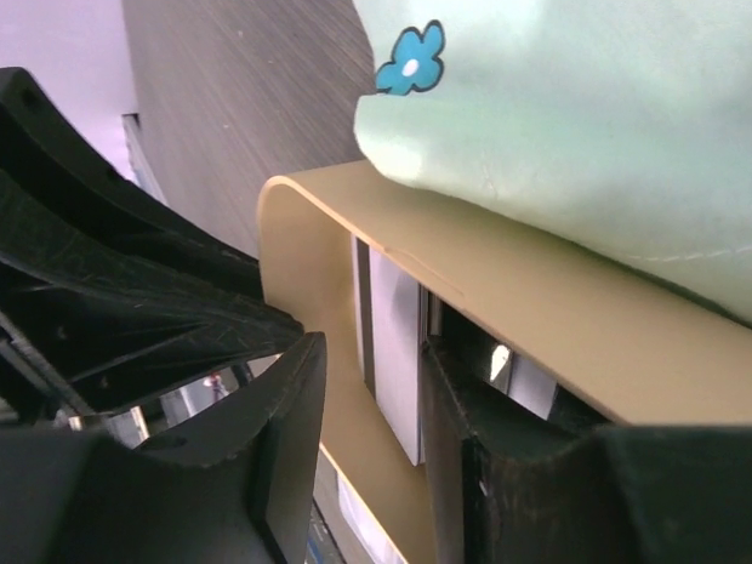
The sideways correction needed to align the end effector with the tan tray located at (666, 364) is 4.9 cm right.
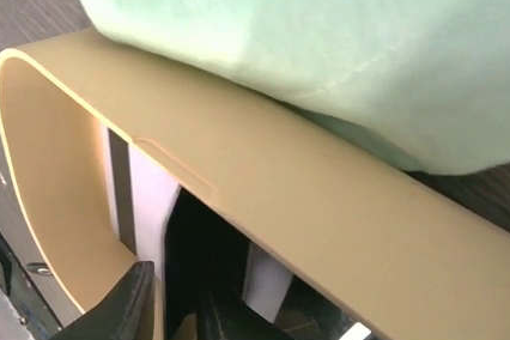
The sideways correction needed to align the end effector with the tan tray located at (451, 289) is 4.5 cm right.
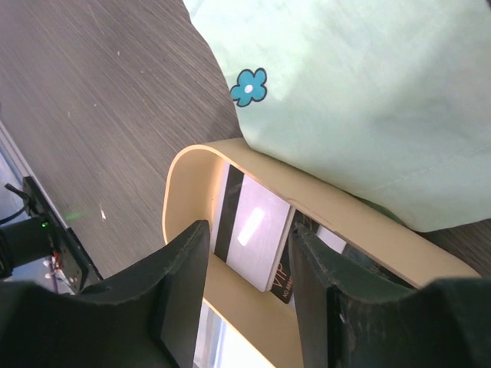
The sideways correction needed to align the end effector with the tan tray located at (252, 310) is 0.2 cm right.
